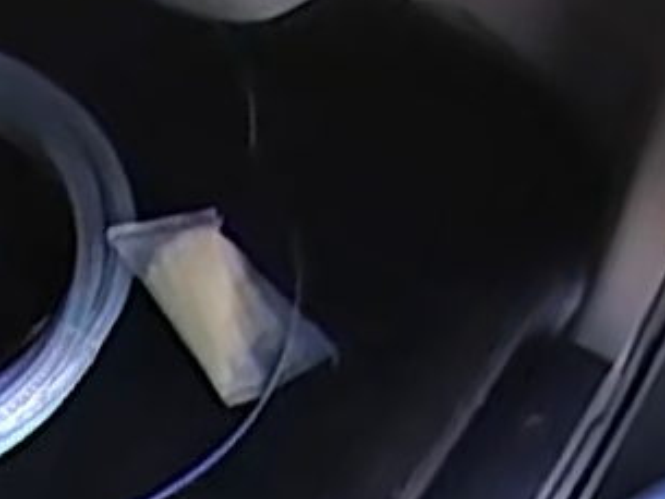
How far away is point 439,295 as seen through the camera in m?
1.103

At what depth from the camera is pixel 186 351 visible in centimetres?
103.1

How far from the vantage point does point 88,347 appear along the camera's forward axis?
101.6 centimetres

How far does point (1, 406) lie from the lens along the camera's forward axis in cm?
98.0

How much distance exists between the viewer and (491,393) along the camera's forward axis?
1.068 meters

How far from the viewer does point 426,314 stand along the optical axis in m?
1.093

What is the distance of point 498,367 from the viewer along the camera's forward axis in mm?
1086

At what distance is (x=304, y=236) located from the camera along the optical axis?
3.649ft

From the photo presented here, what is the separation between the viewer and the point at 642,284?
3.815ft

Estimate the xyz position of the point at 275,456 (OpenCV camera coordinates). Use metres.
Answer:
(-0.037, 0.133, 0.994)

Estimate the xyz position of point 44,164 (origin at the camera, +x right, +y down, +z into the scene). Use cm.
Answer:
(-21.3, -6.3, 112.6)

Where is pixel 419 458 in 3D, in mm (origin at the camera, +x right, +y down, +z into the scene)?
(55, 135, 1017)
